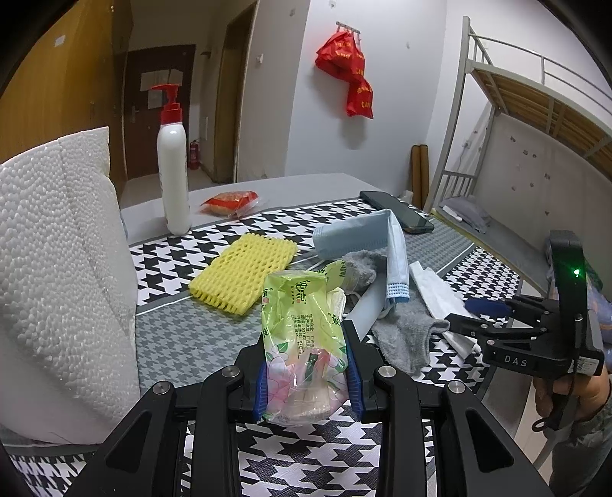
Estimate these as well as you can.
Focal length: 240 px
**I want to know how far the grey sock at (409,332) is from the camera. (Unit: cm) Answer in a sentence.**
From the viewpoint of this photo, the grey sock at (409,332) is 18 centimeters away.

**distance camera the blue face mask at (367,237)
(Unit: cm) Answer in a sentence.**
The blue face mask at (367,237) sits 23 centimeters from the camera.

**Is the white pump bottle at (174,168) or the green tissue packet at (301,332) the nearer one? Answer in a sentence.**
Between the white pump bottle at (174,168) and the green tissue packet at (301,332), the one that comes first in depth is the green tissue packet.

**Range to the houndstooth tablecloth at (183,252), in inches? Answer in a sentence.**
The camera sees the houndstooth tablecloth at (183,252) at a depth of 10 inches.

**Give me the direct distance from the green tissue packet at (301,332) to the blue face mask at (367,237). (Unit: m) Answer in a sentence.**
Measured in 3D, the distance from the green tissue packet at (301,332) to the blue face mask at (367,237) is 0.16 meters.

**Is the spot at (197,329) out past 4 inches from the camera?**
yes

